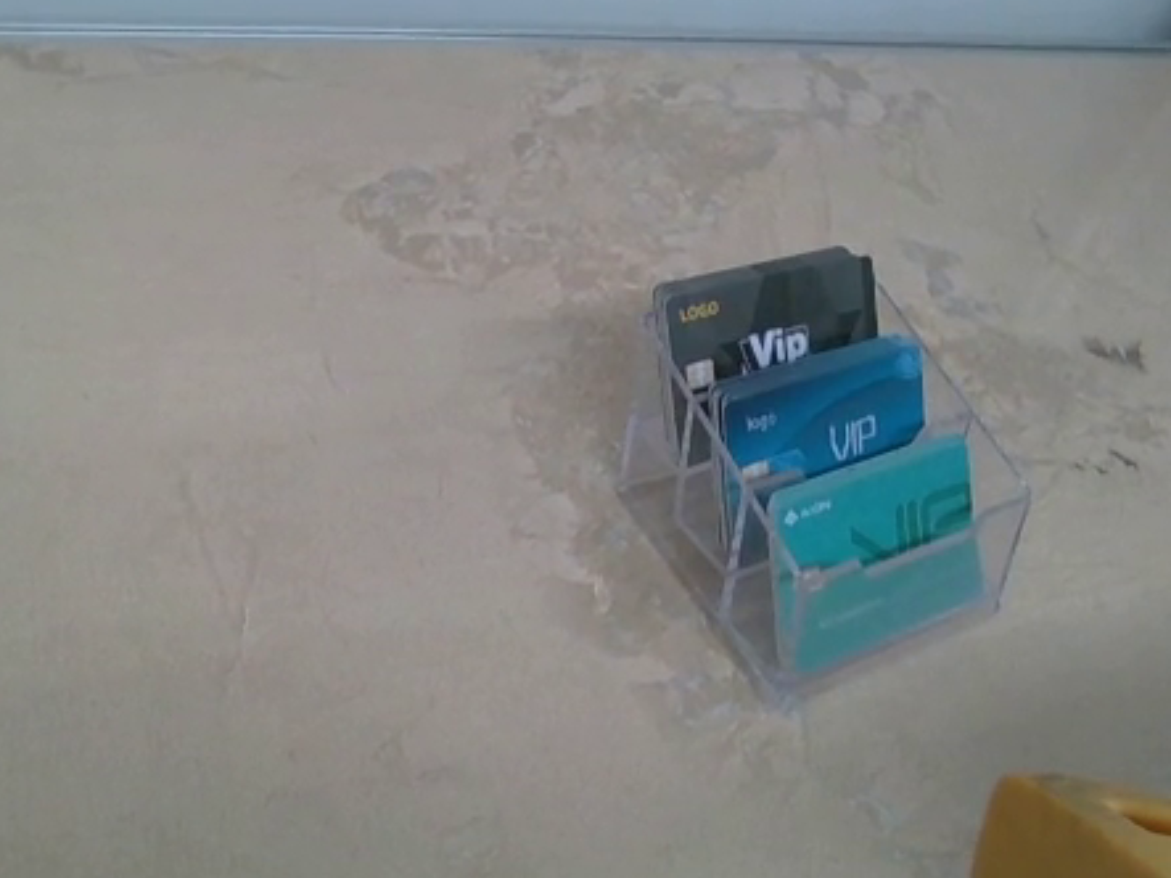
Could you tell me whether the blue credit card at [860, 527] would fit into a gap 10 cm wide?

yep

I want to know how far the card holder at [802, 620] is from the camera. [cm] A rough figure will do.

Looks like 31 cm.

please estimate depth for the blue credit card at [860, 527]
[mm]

It's about 326 mm away.

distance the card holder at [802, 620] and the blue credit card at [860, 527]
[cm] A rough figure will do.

That's roughly 4 cm.

